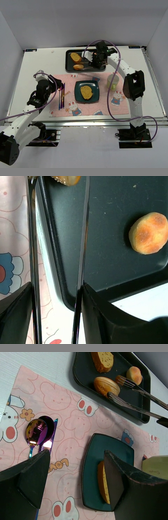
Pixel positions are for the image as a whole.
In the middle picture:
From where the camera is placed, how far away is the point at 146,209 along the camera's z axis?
0.973 feet

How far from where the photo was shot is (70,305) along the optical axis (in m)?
0.265

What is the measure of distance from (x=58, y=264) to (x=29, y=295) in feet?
0.383

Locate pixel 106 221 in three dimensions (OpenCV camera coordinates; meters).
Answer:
(0.034, -0.058, 0.273)

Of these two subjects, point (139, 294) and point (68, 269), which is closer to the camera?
point (68, 269)

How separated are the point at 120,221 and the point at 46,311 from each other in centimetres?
18.6

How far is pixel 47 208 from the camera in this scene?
8.42 inches

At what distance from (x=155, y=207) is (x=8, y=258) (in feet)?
0.813

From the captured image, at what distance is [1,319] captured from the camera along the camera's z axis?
0.232ft

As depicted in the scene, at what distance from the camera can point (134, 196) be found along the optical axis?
0.280 m

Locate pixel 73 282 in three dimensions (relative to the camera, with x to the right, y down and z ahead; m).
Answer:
(-0.018, 0.037, 0.278)

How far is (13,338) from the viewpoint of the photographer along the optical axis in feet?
0.282

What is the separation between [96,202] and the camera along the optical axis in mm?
257

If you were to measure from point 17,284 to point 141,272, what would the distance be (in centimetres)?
22.3

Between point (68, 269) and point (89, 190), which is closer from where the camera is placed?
point (89, 190)

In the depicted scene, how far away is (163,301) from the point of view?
388 millimetres

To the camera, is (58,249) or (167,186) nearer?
(58,249)
